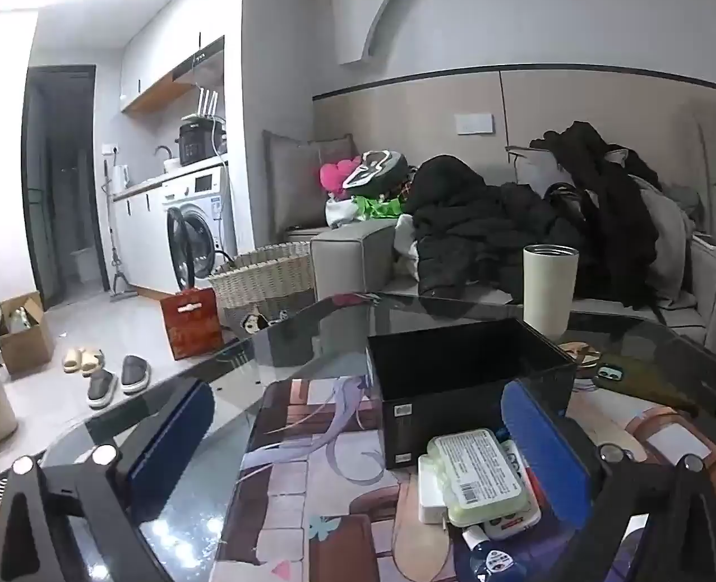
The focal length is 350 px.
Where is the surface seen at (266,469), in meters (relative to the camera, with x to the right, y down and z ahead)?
(-0.079, 0.156, 0.264)

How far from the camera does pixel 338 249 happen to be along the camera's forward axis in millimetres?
981

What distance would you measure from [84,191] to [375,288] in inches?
118.11

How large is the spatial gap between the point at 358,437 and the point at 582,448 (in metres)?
0.267

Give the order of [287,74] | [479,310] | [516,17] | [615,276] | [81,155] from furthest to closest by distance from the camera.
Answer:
[81,155]
[287,74]
[516,17]
[615,276]
[479,310]

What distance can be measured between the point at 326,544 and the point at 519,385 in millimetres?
187

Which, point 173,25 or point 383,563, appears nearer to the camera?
point 383,563

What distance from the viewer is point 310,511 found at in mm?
219

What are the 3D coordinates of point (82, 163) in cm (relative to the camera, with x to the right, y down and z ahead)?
(-250.0, -112.6, 220.4)

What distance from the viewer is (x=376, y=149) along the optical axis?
1.647 metres

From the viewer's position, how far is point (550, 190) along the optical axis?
35.66 inches

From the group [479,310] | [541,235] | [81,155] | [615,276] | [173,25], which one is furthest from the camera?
[81,155]

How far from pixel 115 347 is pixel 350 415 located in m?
1.772

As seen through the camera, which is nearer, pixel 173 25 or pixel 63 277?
pixel 173 25

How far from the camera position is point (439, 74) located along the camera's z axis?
1.378m

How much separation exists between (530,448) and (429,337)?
10.74 inches

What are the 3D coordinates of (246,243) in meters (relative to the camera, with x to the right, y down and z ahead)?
(-0.522, -0.222, 1.543)

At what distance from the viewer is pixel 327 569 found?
168 mm

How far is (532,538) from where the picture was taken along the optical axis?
0.551ft

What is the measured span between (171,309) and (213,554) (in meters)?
1.367

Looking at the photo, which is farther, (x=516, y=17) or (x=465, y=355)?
(x=516, y=17)

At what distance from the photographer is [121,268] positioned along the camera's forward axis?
2.510 meters

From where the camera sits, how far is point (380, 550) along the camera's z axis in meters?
0.183
